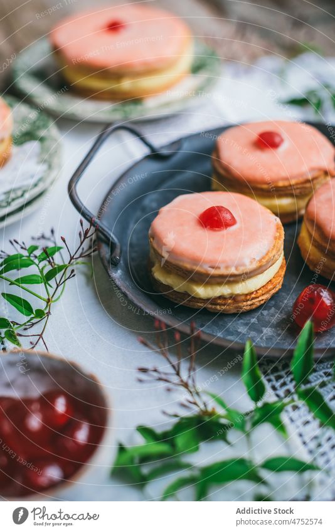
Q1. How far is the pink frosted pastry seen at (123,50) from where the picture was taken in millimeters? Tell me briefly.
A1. Roughly 554 mm.

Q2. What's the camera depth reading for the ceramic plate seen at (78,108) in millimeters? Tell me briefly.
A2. The depth is 544 mm.

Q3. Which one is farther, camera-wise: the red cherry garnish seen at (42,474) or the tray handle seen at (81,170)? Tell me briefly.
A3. It's the tray handle.

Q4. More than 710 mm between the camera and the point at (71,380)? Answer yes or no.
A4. No.

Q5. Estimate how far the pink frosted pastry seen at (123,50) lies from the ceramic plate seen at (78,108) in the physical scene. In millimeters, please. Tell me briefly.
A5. Best guess: 51 mm.

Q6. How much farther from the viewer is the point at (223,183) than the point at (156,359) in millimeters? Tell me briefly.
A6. 62 mm behind.

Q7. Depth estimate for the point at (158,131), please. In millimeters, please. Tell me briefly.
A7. Somewhere near 547 mm.

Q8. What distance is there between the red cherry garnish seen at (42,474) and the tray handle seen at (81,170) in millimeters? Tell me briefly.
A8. It comes to 160 mm.

